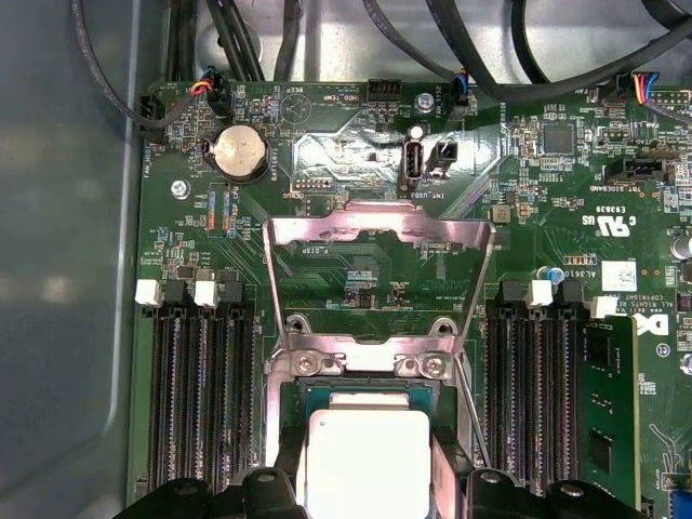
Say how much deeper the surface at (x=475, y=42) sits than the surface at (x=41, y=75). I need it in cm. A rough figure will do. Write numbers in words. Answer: Seven centimetres.
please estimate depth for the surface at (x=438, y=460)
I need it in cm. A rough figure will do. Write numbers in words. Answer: Fourteen centimetres.
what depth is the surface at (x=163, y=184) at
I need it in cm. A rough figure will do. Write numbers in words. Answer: Seventeen centimetres.
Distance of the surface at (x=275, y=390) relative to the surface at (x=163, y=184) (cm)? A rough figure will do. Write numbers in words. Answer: Nine centimetres.
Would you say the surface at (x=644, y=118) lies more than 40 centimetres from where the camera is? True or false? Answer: False.
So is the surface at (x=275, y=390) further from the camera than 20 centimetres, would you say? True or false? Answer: False.
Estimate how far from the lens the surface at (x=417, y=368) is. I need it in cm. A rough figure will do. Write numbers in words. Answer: Sixteen centimetres.
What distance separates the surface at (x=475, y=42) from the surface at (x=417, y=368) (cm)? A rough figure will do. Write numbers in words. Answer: Fourteen centimetres.
